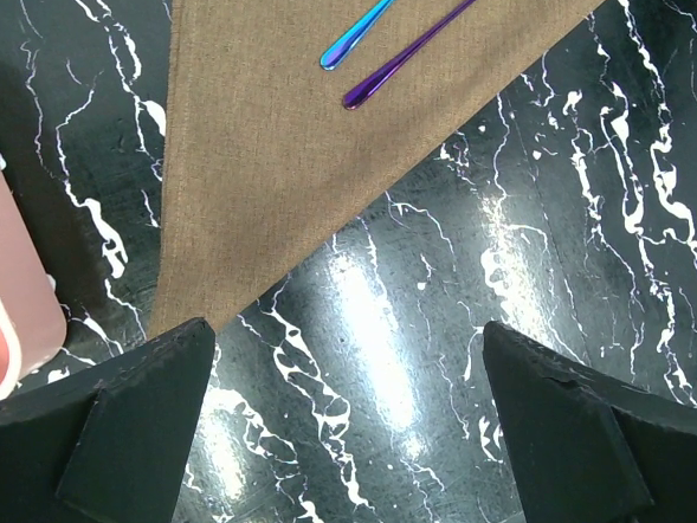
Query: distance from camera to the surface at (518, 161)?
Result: about 349 mm
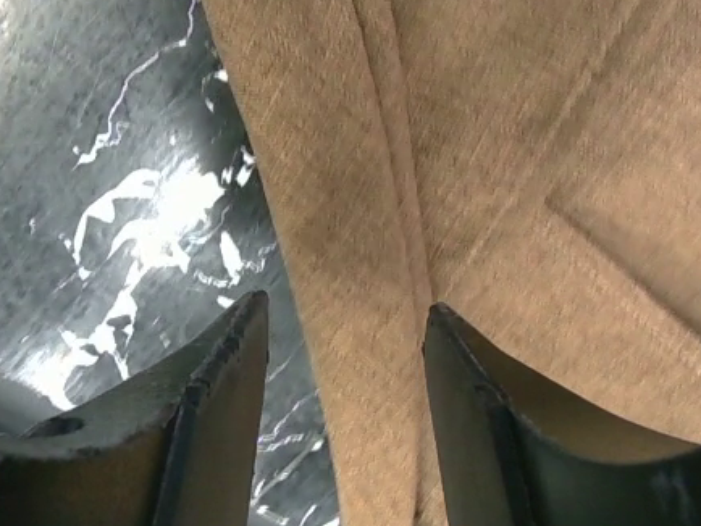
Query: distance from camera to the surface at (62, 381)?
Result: about 202 mm
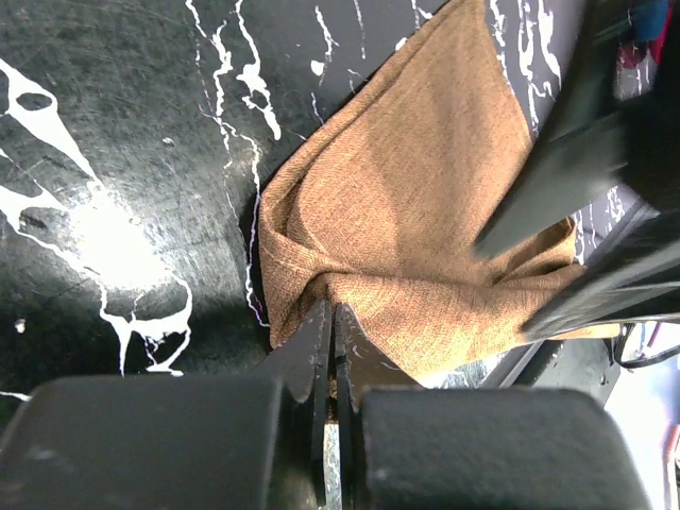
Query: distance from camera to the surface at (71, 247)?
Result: about 111 mm
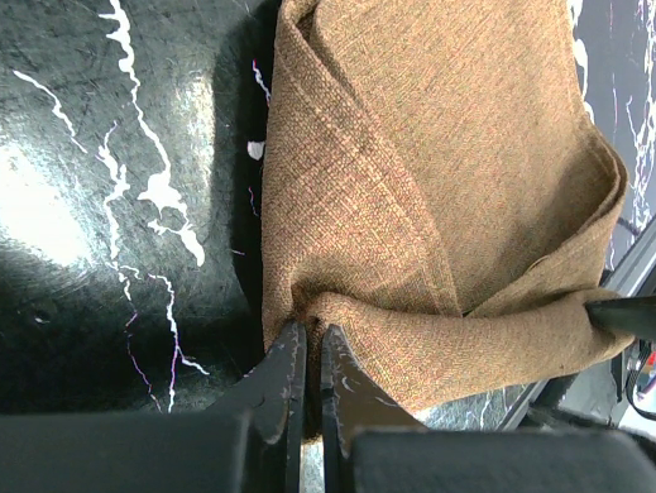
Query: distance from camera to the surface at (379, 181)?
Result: about 153 mm
